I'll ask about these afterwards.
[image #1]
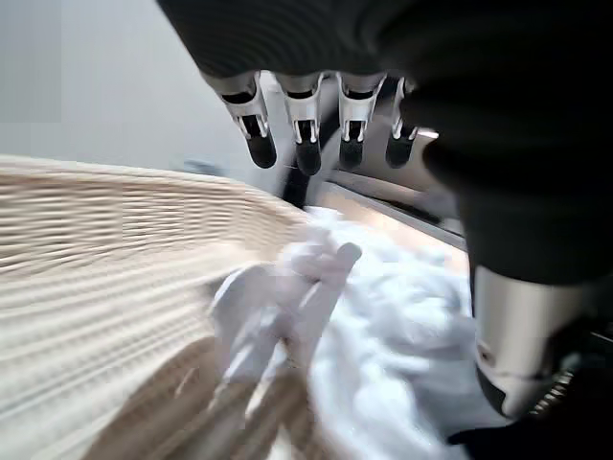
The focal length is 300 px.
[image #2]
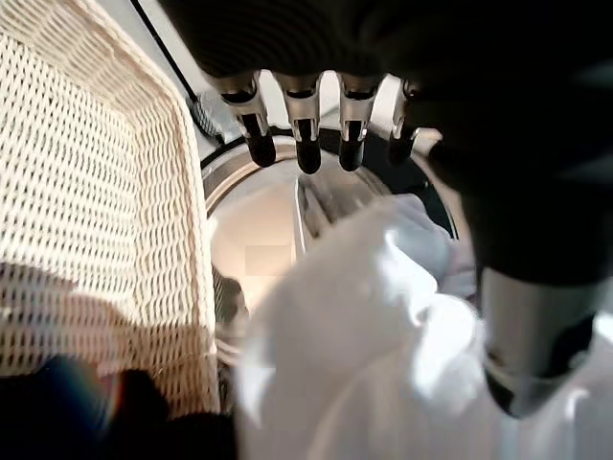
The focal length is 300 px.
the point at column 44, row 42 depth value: 24.2 centimeters
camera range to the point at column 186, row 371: 24.9 centimeters
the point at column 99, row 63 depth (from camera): 27.7 centimeters
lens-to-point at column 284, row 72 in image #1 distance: 8.0 centimeters
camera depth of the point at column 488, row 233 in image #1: 6.5 centimeters
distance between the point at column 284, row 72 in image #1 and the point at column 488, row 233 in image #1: 6.4 centimeters
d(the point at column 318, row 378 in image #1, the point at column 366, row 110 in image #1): 14.8 centimeters
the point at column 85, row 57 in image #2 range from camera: 26.8 centimeters
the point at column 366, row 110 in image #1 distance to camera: 14.7 centimeters
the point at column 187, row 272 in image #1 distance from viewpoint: 29.5 centimeters
